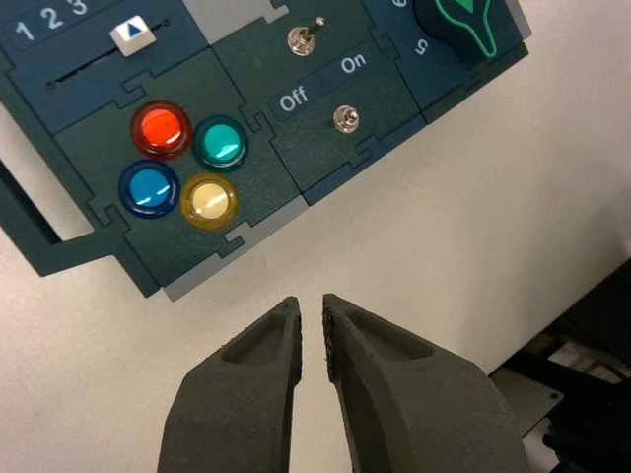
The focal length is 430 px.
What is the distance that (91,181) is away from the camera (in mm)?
220

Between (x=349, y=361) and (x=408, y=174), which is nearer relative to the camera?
(x=349, y=361)

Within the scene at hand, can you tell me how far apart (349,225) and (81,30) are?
0.780 feet

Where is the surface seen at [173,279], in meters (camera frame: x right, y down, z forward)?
(-0.081, 0.025, 0.238)

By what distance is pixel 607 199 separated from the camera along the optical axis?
472 millimetres

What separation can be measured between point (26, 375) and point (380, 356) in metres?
0.304

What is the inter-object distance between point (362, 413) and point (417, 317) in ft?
0.991

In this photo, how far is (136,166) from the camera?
225 mm

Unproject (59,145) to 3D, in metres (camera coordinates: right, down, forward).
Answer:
(-0.134, -0.048, 0.214)

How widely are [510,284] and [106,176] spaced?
378mm

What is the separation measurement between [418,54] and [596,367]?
0.493m

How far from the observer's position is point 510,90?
420mm

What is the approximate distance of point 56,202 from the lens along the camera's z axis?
0.945 feet

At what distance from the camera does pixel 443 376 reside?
0.270ft

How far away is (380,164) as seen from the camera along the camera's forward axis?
14.82 inches

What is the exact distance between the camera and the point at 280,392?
0.077 m

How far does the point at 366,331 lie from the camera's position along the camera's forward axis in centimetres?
10.7

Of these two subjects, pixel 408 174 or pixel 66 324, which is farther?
pixel 408 174

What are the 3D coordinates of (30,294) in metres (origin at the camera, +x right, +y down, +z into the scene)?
(-0.202, 0.041, 0.286)

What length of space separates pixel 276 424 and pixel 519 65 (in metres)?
0.449

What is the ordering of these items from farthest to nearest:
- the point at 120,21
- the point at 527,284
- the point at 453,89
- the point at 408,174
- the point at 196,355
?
the point at 527,284 > the point at 408,174 > the point at 196,355 > the point at 453,89 > the point at 120,21

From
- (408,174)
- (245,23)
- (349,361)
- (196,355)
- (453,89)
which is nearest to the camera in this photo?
(349,361)

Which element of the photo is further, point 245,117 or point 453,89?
point 453,89
